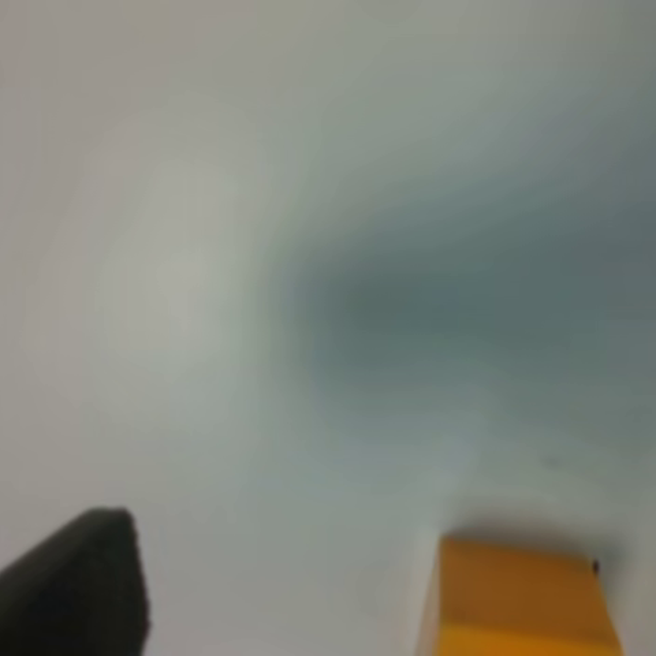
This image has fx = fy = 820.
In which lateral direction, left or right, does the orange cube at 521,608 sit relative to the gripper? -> Right.
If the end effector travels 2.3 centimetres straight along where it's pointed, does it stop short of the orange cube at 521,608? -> Yes.
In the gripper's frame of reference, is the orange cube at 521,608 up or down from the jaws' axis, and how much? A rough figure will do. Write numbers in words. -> Down six centimetres.
